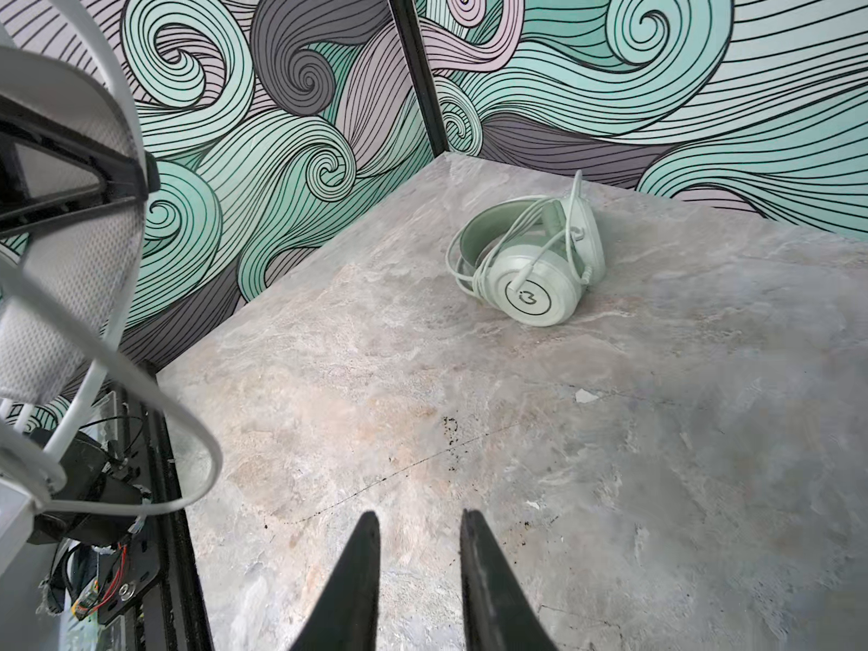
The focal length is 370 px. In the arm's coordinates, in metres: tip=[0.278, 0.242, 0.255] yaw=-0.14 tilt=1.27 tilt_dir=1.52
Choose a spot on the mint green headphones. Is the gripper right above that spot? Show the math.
Mint green headphones: pixel (536, 282)
Where the gripper would land: (516, 648)
Offset right in the image ≈ 0.083 m
Offset up in the image ≈ 0.266 m
Image right, in the arm's axes = (cos(yaw), sin(yaw)) = (cos(-0.14), sin(-0.14)) = (0.990, -0.140)
Image up, in the arm's axes = (-sin(yaw), cos(yaw)) = (0.140, 0.990)
Move = offset right × image right + offset up × image up = 0.083 × (0.990, -0.140) + 0.266 × (0.140, 0.990) = (0.119, 0.252) m
New position = tip + move = (0.278, 0.242) + (0.119, 0.252) = (0.397, 0.494) m
Length of the move = √(0.119² + 0.252²) = 0.279 m
Lined up (within 0.02 m)? 0.279 ≥ 0.02, so no
